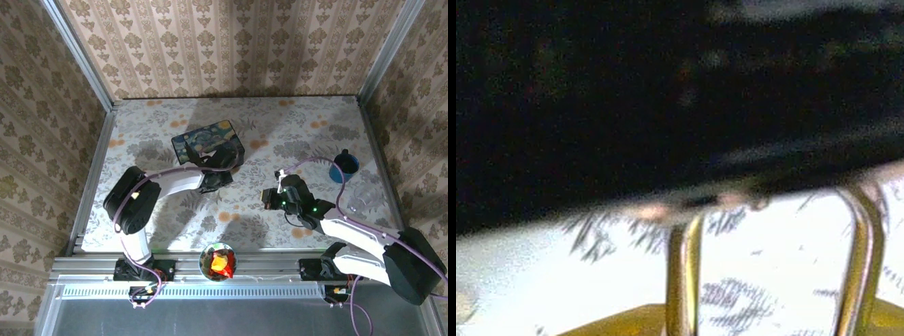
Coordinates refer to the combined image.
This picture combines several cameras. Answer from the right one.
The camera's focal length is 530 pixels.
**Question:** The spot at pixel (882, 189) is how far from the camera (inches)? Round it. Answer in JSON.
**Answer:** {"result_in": 5}

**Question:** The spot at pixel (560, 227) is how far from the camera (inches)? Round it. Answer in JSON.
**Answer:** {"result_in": 4}

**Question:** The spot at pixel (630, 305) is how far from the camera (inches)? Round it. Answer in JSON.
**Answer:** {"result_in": 4}

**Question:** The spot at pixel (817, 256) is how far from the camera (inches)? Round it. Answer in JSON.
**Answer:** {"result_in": 5}

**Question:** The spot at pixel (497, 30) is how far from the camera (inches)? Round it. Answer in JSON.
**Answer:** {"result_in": 4}

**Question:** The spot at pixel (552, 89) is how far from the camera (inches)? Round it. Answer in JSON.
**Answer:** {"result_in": 4}

